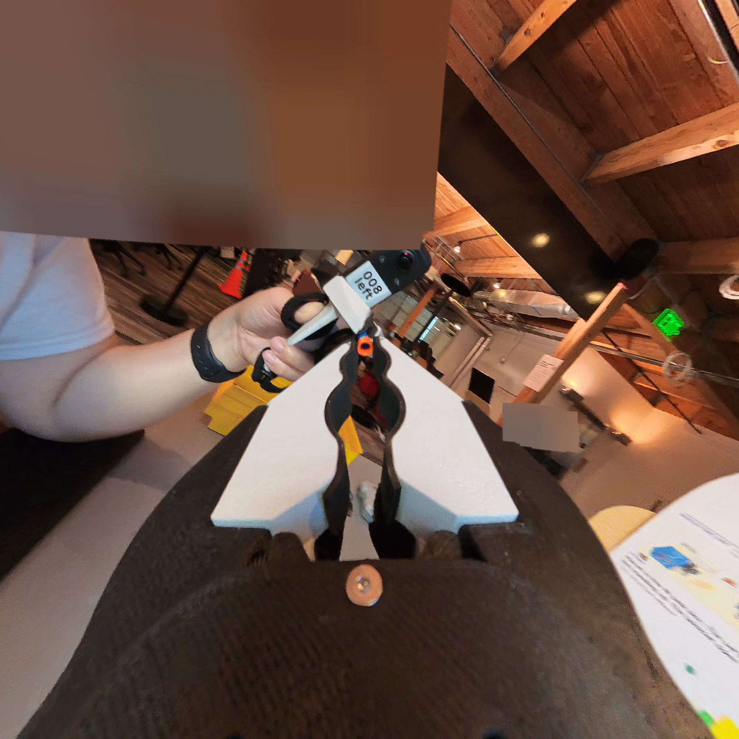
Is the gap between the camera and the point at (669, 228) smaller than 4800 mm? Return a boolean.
true
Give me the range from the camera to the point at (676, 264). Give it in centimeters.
The point at (676, 264) sits about 298.8 cm away.
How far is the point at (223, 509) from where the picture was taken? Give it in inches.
The camera is 2.6 in from the point at (223, 509).
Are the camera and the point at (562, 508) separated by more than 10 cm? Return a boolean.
false
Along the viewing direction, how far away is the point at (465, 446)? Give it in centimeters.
8.0 cm.
